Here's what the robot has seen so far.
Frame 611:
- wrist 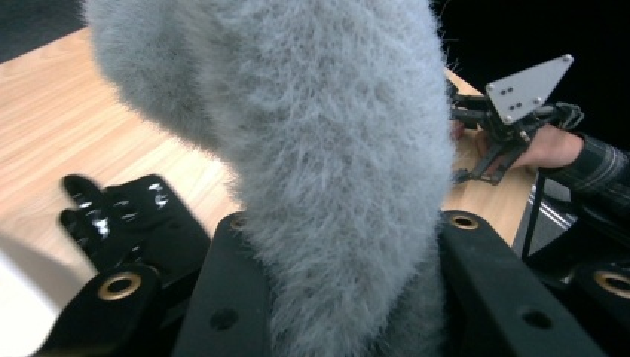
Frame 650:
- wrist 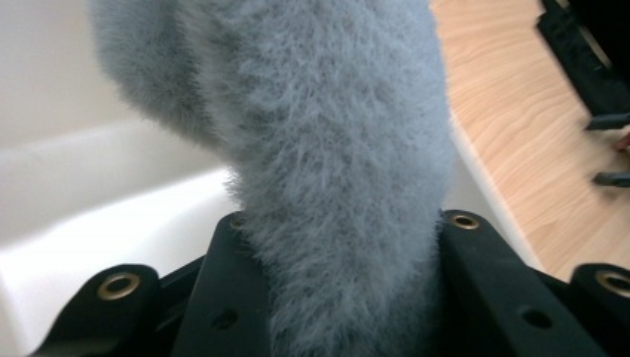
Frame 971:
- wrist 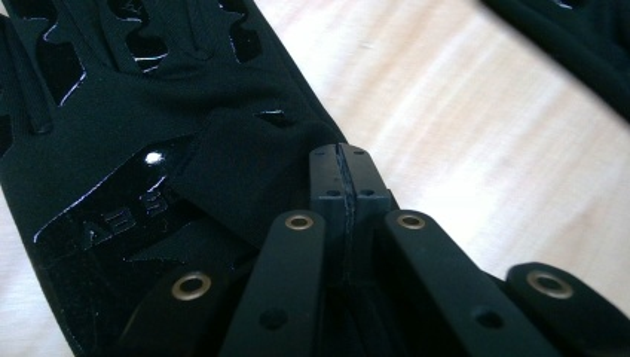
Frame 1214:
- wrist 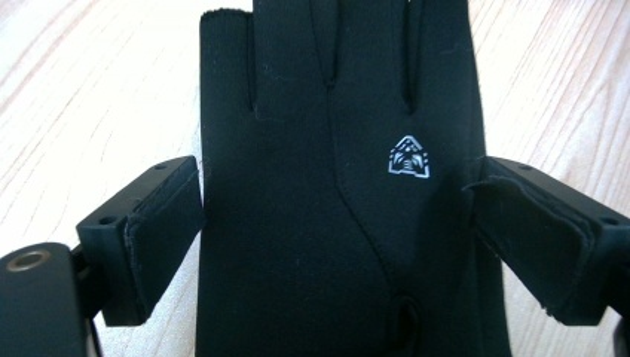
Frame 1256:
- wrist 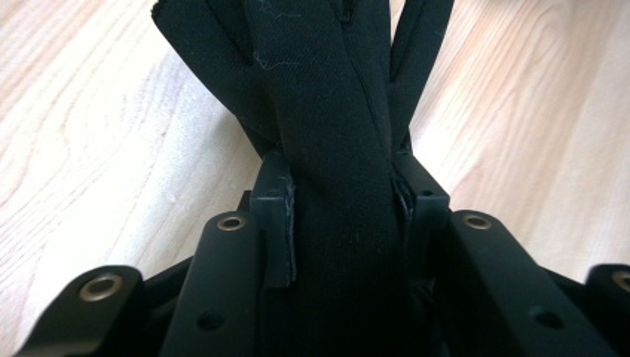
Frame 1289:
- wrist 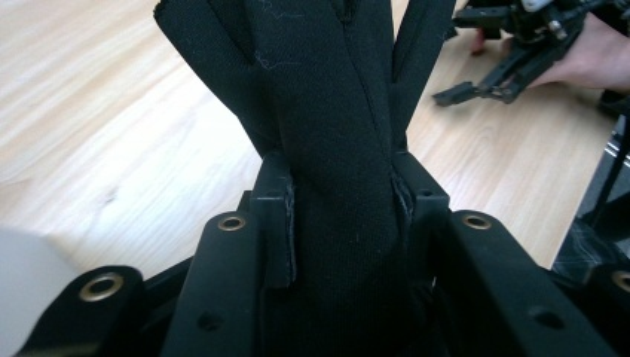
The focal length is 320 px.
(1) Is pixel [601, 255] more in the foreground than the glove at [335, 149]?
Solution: no
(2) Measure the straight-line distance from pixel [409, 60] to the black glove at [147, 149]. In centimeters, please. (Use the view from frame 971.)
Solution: 11.0
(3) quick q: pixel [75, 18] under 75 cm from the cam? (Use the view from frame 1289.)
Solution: yes
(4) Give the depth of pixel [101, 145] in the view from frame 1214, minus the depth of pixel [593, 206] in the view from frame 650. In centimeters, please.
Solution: -27.0
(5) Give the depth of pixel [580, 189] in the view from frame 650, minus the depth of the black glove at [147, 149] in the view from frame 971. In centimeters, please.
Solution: 30.5
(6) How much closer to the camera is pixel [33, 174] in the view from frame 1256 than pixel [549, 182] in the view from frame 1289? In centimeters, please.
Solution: 21.4
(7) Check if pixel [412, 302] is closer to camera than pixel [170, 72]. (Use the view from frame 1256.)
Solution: yes
